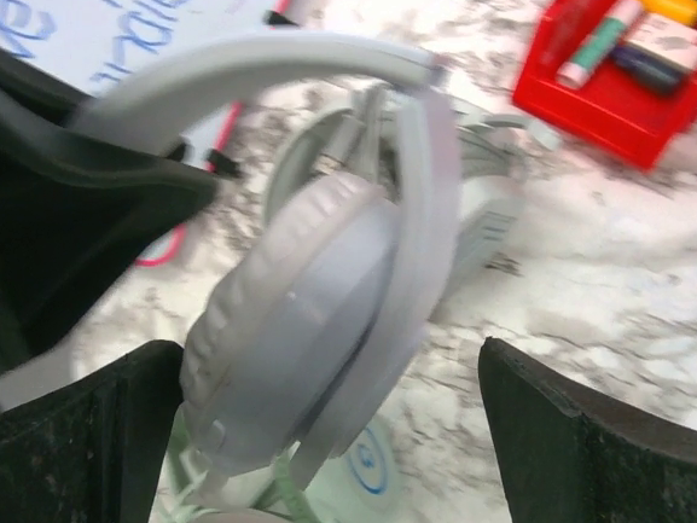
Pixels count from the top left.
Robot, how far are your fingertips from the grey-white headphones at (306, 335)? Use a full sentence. The Euclidean distance from the gripper fingertips to the grey-white headphones at (306, 335) is 3.9 cm.
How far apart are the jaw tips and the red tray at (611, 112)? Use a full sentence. From the end effector fingertips to the red tray it is 32.2 cm.
